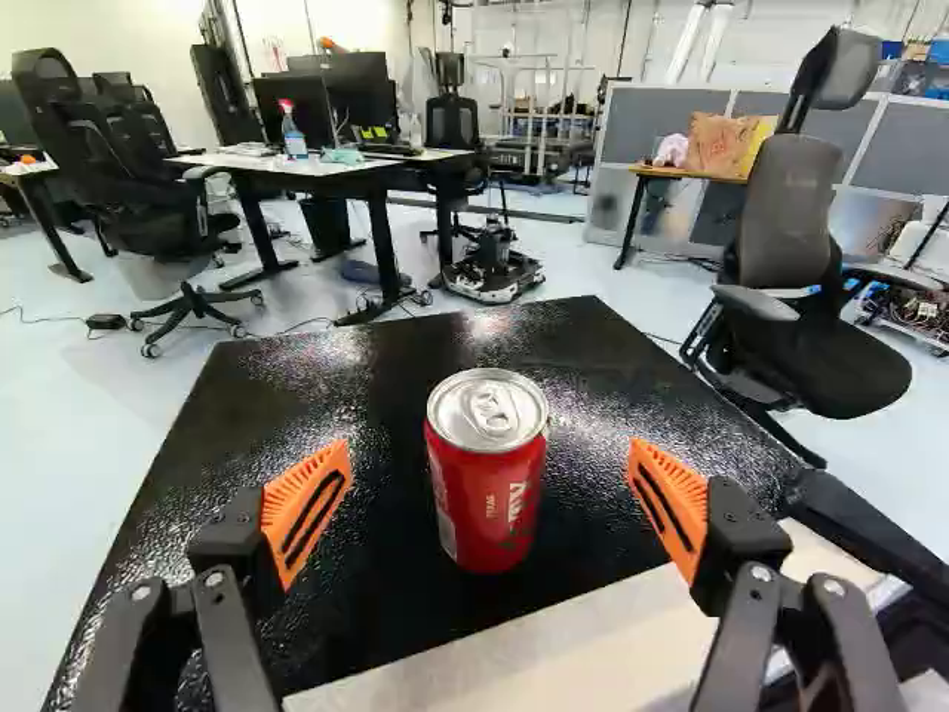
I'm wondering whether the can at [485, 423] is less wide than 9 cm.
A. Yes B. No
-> A. Yes
